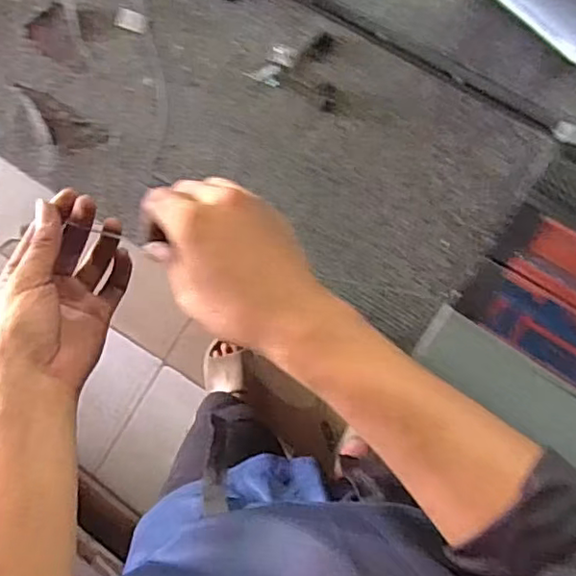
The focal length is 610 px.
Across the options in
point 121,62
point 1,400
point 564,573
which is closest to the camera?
point 564,573

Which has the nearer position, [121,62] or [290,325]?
[290,325]

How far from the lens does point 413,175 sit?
510mm

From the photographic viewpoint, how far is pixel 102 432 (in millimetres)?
1520

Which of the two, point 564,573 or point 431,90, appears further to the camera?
point 431,90

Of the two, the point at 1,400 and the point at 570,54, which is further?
the point at 570,54

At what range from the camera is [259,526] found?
1.351 feet

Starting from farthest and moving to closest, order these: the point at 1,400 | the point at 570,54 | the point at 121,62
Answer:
the point at 121,62
the point at 570,54
the point at 1,400

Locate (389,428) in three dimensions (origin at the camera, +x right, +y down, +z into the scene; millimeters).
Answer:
(57, 79, 351)

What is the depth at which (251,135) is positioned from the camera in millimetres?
518

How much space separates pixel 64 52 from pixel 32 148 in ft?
0.302

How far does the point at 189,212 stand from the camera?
1.226ft

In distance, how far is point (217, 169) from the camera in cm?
51.9

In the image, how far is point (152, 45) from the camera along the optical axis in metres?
0.525

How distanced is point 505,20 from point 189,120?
0.271 m

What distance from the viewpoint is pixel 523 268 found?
0.480m

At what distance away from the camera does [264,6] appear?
1.695 feet

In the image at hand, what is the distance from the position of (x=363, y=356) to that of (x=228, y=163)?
9.42 inches

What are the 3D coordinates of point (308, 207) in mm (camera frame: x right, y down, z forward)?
(16, -69, 513)

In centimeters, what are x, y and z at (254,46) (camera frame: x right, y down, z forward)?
(-3.0, -20.9, 51.9)

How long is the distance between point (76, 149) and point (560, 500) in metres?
0.452

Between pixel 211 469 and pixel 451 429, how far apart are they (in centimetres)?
31.5

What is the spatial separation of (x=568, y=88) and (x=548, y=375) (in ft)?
0.749
